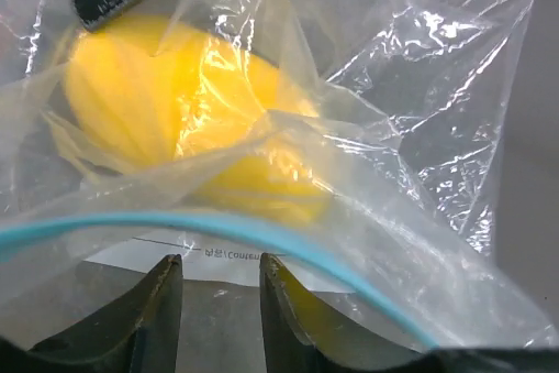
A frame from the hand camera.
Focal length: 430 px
If one person said the teal zip strip at pixel 24,243 is left of the yellow fruit at pixel 178,88 and another said the yellow fruit at pixel 178,88 is left of the teal zip strip at pixel 24,243, which claim would be right, the first claim or the second claim? -> the first claim
With y pointing up, when moving the mouse from the teal zip strip at pixel 24,243 to the yellow fruit at pixel 178,88, is the vertical offset negative or positive? -> positive
If the arms must not cross, with one working from the image's left and the other from its right, which object goes to the right arm, the teal zip strip at pixel 24,243 or the yellow fruit at pixel 178,88? -> the yellow fruit
